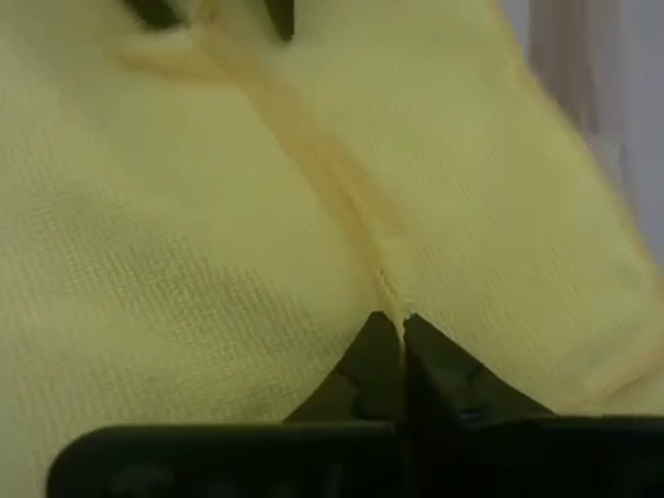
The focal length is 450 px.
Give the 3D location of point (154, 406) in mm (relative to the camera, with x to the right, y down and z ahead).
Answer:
(-44, 39, 113)

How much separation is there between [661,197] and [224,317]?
0.528ft

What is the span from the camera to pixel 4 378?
111mm

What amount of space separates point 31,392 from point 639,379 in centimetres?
16.4

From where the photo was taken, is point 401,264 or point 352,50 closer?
point 401,264

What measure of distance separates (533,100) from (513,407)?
0.139 meters

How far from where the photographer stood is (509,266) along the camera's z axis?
138 millimetres

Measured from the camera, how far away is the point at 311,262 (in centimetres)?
13.1

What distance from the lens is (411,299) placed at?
0.130 meters

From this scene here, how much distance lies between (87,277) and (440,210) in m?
0.105

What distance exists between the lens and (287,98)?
0.156 m

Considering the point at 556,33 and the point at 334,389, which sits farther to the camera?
the point at 556,33

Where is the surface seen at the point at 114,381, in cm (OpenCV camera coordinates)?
(-5.4, 3.3, 11.3)

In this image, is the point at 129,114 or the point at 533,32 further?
the point at 533,32

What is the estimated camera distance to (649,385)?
12.8cm

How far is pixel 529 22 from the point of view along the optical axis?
197 millimetres

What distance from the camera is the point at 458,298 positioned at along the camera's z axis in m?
0.132

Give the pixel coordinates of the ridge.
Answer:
(397,317)
